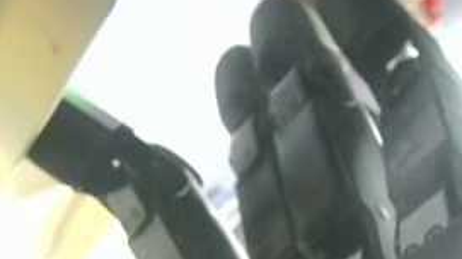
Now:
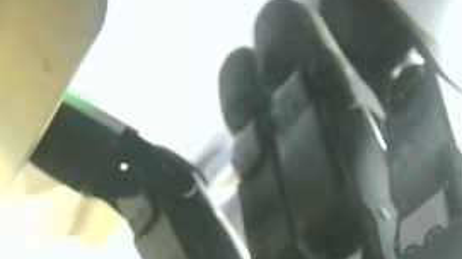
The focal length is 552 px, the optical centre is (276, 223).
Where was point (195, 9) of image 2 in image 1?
[200, 72]
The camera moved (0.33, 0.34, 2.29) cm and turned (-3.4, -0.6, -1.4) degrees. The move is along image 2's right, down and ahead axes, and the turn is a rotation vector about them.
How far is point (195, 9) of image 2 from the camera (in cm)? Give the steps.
Same point in image 1: (200, 72)
Lens distortion: small
Without the rotation = (200, 72) rotated by (3.4, 0.6, 1.4) degrees = (209, 35)
Disparity in y = 35 - 9 = 26 px
Pixels from centre = 35 - 223 = -188 px
Depth = (focal length * move down - pixels from centre * move ahead) / disparity = (552 * 0.34 - (-188) * 2.29) / 26 = (187.68 - (-430.52)) / 26 = 618.2 / 26 = 23.8 cm
